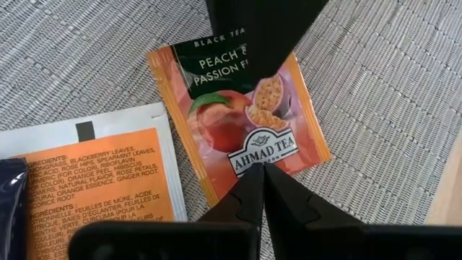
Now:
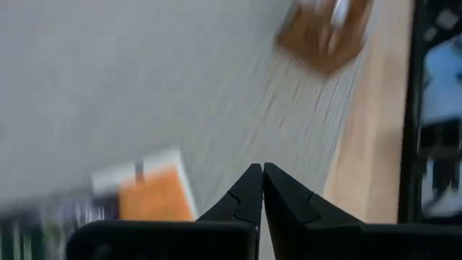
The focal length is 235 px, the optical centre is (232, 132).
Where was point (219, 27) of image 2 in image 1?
out of view
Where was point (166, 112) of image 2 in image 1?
out of view
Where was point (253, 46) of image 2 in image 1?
out of view
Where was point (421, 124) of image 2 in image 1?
out of view
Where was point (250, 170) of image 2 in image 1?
on the gripper
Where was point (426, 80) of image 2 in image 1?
out of view
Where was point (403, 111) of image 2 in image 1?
out of view
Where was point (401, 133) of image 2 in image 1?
out of view
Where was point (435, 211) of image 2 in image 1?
out of view
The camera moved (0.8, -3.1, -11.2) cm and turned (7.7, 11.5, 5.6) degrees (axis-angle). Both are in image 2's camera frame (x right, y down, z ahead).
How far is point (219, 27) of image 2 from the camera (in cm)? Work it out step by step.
Same point in image 1: out of view, so can't triangulate
Depth ≈ 26.4 cm
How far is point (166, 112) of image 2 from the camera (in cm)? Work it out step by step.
Same point in image 1: out of view, so can't triangulate
Depth ≈ 21.7 cm
